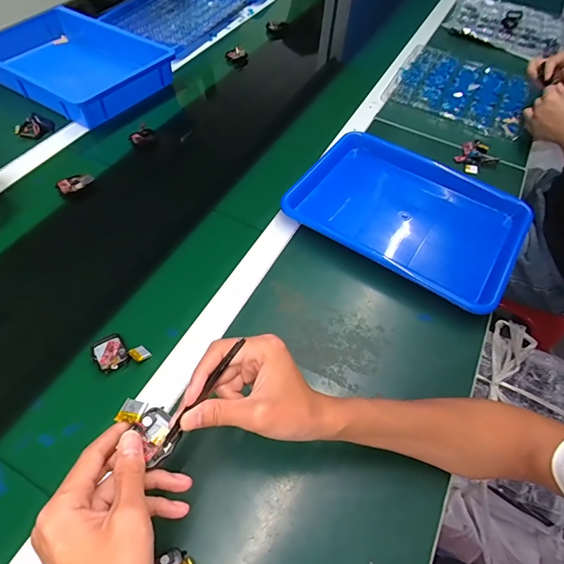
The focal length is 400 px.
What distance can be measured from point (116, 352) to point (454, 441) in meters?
0.378

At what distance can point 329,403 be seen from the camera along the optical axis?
35.3 cm

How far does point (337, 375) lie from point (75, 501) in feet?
0.960

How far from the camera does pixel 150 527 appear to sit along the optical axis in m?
0.266

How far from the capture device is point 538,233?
813mm

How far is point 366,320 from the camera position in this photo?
0.519 meters

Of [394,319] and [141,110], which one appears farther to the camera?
[141,110]

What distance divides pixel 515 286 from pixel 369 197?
1.414 feet

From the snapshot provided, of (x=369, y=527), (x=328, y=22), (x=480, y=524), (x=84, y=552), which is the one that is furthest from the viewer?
(x=328, y=22)

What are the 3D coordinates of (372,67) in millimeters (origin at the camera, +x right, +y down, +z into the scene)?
(209, -497, 923)

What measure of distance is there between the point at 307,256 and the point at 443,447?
296mm

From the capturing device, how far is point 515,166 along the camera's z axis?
719 millimetres

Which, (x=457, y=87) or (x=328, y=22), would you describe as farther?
(x=328, y=22)

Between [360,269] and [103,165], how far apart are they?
472 millimetres

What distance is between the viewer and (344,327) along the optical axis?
1.683 ft

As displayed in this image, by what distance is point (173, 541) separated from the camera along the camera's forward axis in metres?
0.366

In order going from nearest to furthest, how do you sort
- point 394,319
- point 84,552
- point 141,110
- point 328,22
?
point 84,552, point 394,319, point 141,110, point 328,22

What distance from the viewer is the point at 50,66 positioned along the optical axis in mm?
932

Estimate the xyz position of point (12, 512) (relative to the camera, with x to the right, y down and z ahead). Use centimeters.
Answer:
(-26.3, 22.5, 38.8)

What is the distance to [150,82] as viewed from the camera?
77.6 cm

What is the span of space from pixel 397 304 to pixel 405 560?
0.957 feet

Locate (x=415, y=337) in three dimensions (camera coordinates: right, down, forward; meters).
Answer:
(0.170, 0.070, 0.507)
